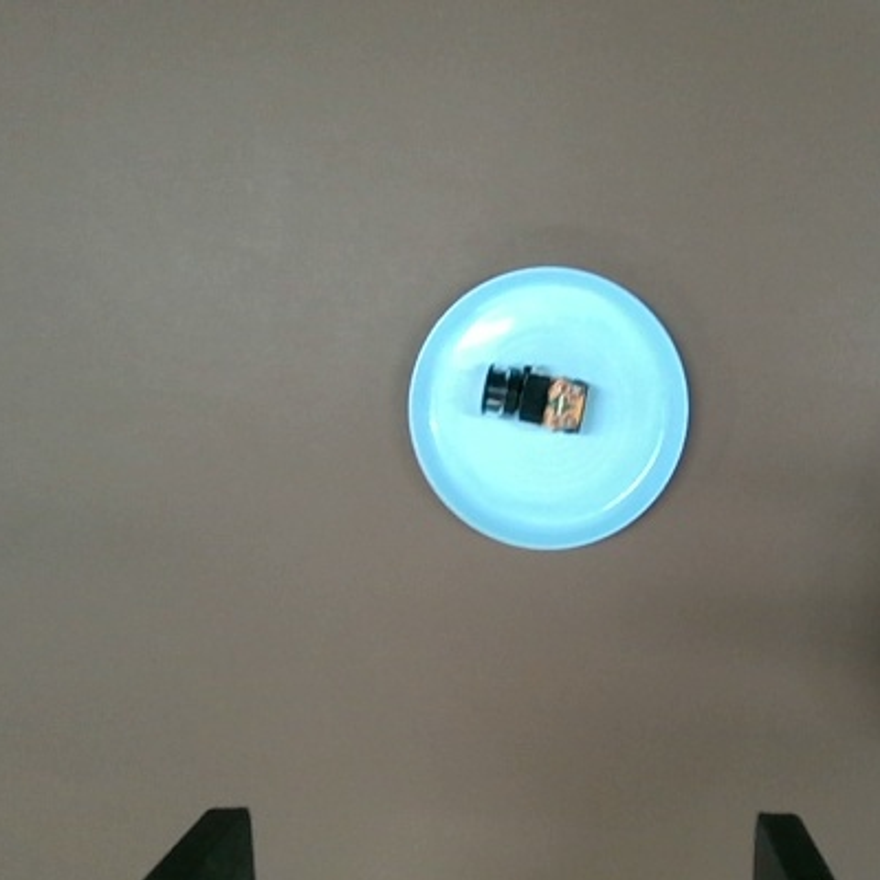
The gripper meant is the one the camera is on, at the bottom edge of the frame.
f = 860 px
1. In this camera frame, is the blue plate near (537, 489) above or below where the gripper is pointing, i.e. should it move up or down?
up
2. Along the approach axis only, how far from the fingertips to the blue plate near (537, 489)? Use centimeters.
approx. 43.4 centimetres
